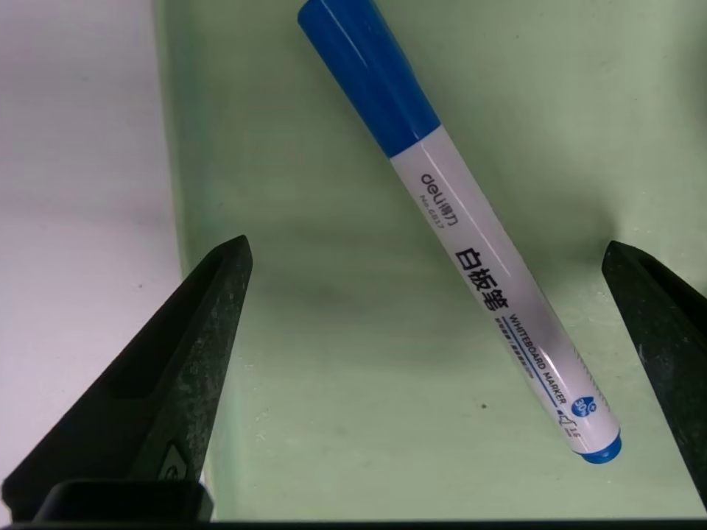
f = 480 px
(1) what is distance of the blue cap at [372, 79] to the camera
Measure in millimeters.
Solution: 107 mm from the camera.
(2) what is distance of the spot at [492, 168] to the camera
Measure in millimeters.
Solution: 124 mm from the camera.
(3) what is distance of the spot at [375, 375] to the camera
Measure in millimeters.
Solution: 151 mm from the camera.
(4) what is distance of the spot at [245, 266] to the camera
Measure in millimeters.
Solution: 123 mm from the camera.
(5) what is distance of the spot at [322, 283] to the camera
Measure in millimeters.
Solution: 143 mm from the camera.
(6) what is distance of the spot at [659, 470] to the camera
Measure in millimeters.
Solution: 147 mm from the camera.
